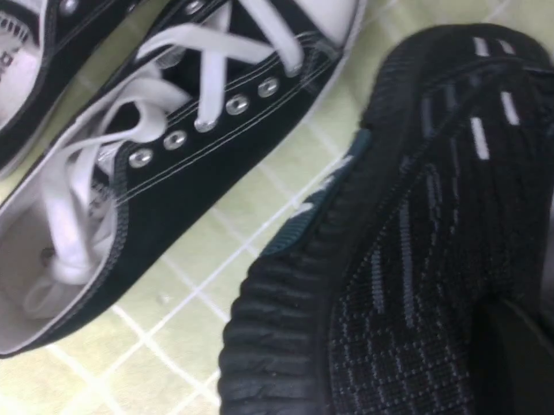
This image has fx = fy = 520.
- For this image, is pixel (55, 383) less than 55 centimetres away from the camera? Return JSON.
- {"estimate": true}
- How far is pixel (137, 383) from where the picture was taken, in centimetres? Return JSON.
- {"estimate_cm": 31.0}
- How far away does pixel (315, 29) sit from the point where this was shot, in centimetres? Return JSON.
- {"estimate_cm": 26.6}
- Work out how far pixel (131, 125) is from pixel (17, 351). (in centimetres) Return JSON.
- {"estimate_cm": 10.8}
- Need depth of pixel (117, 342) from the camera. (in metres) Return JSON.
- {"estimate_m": 0.306}
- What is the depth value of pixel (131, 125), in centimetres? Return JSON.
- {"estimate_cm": 22.8}
